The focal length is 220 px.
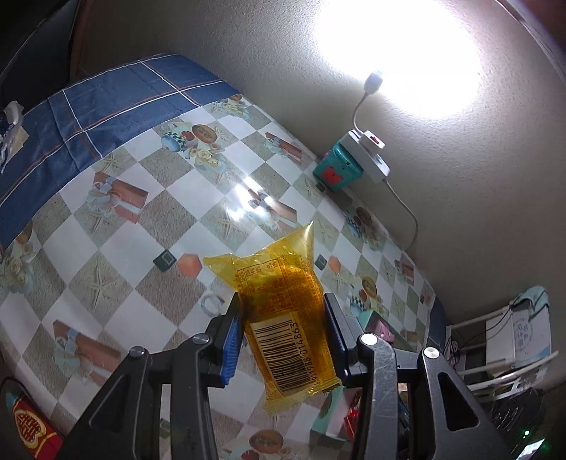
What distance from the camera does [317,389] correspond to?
96mm

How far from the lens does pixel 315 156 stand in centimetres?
48.3

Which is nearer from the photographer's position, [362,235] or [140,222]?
[140,222]

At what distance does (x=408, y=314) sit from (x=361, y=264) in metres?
0.208

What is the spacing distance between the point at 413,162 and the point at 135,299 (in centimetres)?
54.4

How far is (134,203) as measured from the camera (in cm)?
22.9

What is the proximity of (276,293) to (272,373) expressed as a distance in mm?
44

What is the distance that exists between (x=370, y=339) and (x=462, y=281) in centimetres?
70.3

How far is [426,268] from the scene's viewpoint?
1.811ft

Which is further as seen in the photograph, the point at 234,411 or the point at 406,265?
the point at 406,265

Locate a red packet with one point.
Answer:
[32,432]

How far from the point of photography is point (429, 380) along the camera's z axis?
49 millimetres

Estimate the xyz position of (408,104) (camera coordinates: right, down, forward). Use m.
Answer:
(0.250, -0.275, 0.311)

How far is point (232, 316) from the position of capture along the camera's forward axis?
93mm

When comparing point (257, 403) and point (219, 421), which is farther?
point (257, 403)

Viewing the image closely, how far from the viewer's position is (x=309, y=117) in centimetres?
42.8

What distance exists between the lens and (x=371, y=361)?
6.6cm

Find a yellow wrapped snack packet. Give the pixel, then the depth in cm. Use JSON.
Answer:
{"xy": [283, 311], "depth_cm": 10.4}

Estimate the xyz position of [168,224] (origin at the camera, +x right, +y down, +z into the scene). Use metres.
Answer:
(-0.143, -0.024, 0.248)
